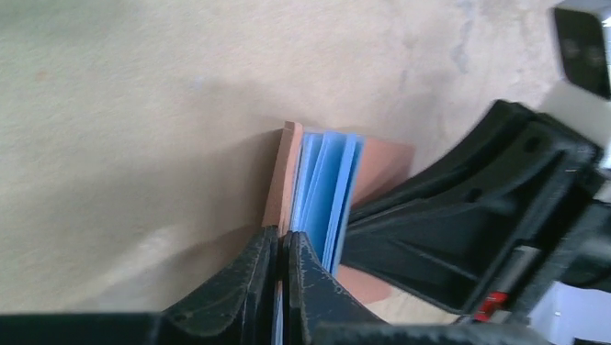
depth of pixel (220, 139)
Reply in plain English.
Pixel (220, 139) sits about 6.6 inches away.
Compute the depth of pixel (588, 24) in camera coordinates. Reply in plain English.
Roughly 6.6 inches.
Tell me how much more distant pixel (457, 79) is than pixel (598, 90). Reply in plain English.
My estimate is 5.2 inches.
Identify whichever of pixel (383, 261) and pixel (96, 175) lies farther from the camera. Reply in plain English.
The more distant is pixel (383, 261).
